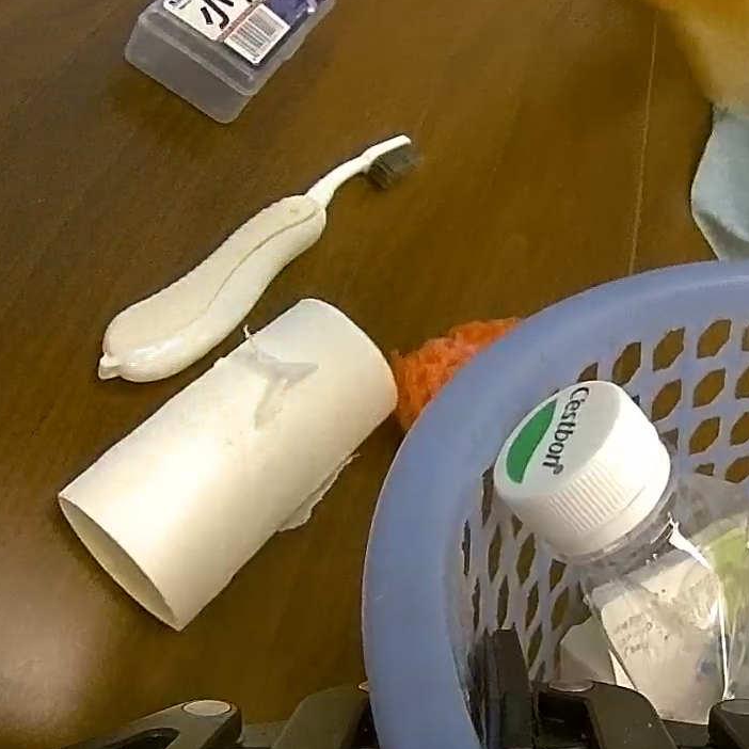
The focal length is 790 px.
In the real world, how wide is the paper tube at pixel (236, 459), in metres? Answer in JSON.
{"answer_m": 0.049}
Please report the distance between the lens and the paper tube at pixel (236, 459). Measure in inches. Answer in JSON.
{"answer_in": 7.6}
